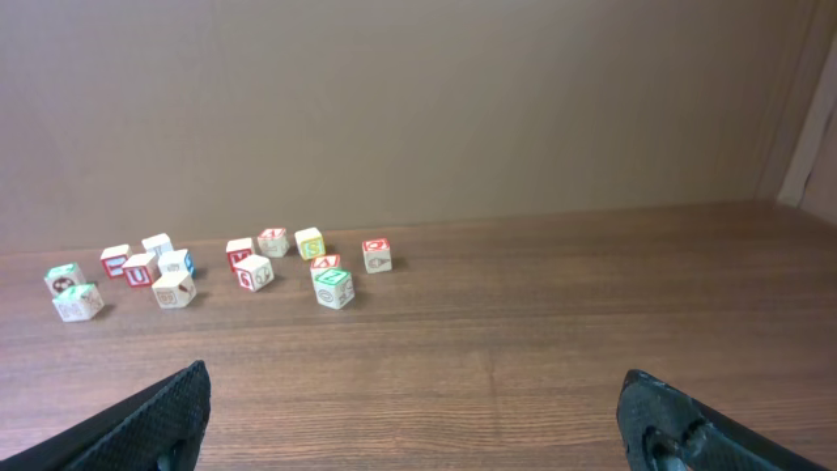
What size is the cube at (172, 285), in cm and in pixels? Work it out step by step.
Physical span ≈ 4.3 cm
Endpoints: (166, 272), (183, 306)
Span in the image = √((183 - 166)² + (306 - 272)²) = 38 px
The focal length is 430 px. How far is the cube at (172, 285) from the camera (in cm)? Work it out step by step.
Depth = focal length × physical span / span in the image = 430 × 4.3 / 38 = 48.7 cm
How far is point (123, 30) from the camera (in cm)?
51.9
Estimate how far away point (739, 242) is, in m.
0.513
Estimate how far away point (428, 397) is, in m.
0.330
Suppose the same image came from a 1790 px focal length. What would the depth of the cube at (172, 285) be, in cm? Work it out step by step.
Depth = focal length × physical span / span in the image = 1790 × 4.3 / 38 = 202.6 cm
